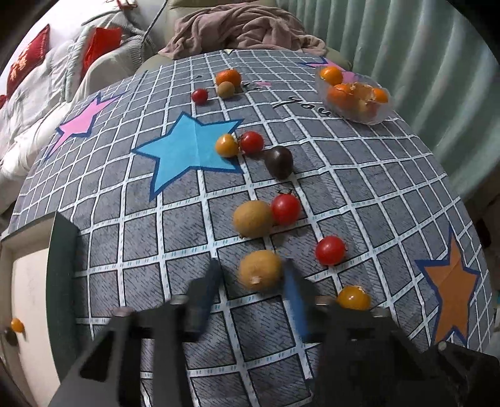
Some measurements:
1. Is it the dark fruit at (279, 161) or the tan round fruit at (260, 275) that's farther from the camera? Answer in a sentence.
The dark fruit is further.
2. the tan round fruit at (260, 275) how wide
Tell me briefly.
Best guess: 2.6cm.
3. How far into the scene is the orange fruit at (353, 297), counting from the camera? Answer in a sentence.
It's about 9.9cm away.
